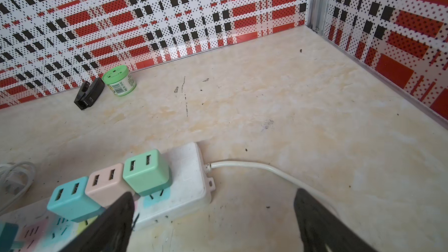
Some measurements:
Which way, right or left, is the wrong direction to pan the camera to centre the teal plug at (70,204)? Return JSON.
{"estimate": "right"}
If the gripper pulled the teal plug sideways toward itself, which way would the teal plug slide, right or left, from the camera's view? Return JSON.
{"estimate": "right"}
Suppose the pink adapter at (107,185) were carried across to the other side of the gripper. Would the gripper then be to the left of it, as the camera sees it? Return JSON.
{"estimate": "yes"}
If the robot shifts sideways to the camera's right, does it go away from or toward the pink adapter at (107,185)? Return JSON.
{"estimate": "away from"}
